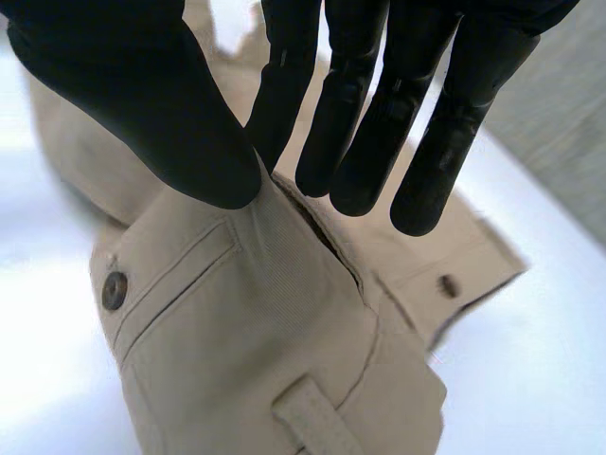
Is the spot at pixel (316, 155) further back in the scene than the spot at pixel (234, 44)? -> No.
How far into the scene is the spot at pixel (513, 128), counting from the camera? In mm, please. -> 664
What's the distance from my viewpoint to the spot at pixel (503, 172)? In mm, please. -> 618
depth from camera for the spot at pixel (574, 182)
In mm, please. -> 604
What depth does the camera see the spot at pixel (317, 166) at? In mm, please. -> 145
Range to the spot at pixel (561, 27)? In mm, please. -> 588
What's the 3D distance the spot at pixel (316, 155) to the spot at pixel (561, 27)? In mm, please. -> 669
